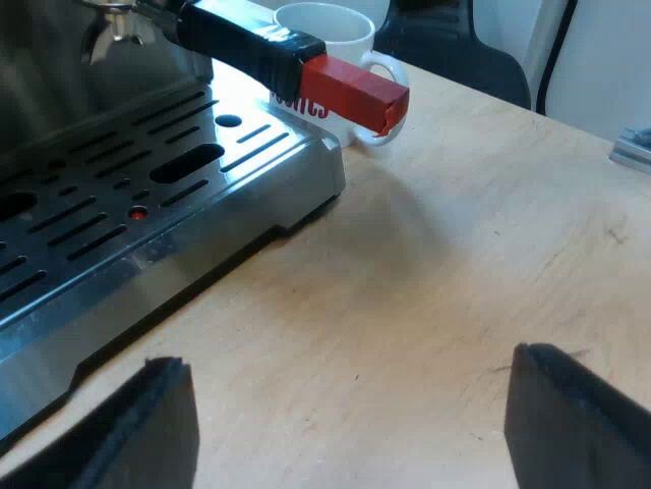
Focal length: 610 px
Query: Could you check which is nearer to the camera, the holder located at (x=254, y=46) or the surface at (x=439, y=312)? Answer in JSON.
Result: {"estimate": "holder located at (x=254, y=46)"}
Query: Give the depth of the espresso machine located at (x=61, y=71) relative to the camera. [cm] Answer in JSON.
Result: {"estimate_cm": 37.1}
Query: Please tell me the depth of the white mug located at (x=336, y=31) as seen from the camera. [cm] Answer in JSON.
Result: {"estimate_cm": 52.0}
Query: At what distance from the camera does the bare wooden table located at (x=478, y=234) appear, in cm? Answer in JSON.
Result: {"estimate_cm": 46.0}
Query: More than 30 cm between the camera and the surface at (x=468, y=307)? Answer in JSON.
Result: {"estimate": true}
